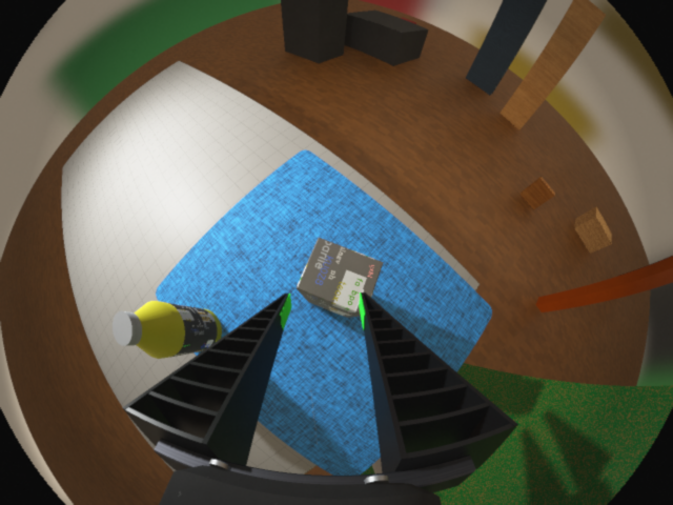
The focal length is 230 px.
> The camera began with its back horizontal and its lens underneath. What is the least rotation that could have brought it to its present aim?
~17°
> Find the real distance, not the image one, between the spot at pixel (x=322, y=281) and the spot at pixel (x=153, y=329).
~6.4 in
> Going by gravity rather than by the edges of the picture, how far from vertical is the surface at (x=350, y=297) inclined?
~90°
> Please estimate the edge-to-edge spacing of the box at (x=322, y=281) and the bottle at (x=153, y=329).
~5.1 in
